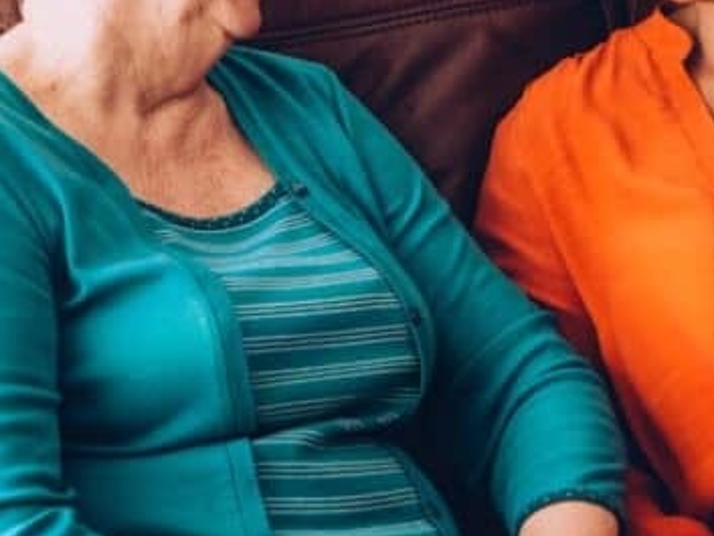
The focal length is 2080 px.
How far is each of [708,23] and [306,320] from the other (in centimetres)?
51

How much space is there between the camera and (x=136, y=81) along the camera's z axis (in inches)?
63.3

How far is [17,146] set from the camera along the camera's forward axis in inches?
59.0

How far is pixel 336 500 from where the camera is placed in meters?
1.57

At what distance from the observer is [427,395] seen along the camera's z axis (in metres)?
1.75

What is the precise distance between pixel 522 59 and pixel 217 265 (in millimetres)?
463

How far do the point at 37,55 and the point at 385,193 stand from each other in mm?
316

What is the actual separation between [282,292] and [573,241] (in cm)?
32

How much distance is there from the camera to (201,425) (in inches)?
59.6

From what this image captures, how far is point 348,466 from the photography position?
1.59 m

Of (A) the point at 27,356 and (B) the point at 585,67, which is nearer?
(A) the point at 27,356

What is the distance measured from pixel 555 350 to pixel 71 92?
1.47 feet

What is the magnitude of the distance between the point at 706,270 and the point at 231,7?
1.46 feet

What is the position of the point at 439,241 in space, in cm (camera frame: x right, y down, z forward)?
(7, -2, 173)

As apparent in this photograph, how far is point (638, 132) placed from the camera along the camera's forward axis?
1780 mm

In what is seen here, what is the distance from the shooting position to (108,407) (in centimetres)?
150

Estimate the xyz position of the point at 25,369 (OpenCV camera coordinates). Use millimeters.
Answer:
(-222, 67, 1420)

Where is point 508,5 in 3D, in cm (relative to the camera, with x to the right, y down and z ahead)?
(14, -24, 189)

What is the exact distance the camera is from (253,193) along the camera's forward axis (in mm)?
1649

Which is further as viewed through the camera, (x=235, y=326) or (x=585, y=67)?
(x=585, y=67)
